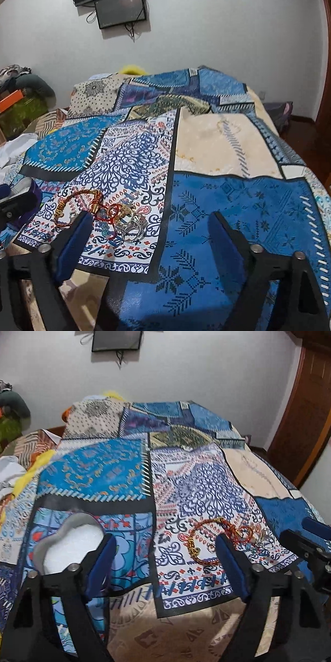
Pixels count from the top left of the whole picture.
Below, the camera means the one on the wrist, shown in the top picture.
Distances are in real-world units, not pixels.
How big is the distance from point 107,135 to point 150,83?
1.541ft

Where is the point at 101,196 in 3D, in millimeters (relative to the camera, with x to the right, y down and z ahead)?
(-73, 36, 184)

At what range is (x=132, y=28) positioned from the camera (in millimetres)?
1029

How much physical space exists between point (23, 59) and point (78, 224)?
2.10 metres

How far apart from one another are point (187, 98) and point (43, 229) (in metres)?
0.50

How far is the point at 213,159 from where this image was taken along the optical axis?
0.23 m

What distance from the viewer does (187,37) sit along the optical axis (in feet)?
3.60

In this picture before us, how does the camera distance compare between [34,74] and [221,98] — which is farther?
[34,74]

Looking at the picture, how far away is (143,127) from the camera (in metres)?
0.28

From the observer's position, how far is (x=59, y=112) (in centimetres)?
92.0

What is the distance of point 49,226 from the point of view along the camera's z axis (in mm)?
153

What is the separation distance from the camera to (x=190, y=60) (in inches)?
49.02

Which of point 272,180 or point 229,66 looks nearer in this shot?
point 272,180

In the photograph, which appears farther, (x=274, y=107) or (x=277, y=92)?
(x=277, y=92)

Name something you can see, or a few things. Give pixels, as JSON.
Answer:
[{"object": "bracelet", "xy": [77, 204]}, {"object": "screen", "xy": [121, 10]}]

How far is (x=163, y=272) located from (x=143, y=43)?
1.52 m

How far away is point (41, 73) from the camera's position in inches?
47.90

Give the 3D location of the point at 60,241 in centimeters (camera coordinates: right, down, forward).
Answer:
(-5.3, 3.9, 6.8)
